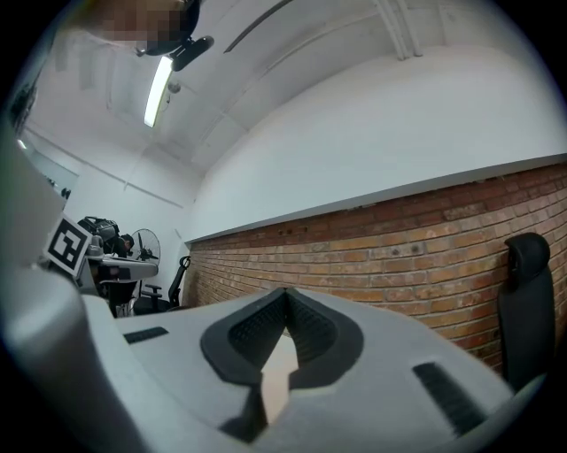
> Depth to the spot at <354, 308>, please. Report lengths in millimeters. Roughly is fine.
70 millimetres.
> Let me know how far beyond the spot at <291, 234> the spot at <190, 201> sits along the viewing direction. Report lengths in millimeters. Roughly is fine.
1686 millimetres.
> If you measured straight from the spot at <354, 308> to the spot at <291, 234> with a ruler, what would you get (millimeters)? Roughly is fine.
773 millimetres.
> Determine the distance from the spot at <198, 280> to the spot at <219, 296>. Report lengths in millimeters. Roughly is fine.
725 millimetres.
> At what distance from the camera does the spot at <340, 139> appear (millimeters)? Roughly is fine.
663 millimetres.
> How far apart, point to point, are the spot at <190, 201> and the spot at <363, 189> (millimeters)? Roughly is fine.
3155 millimetres.
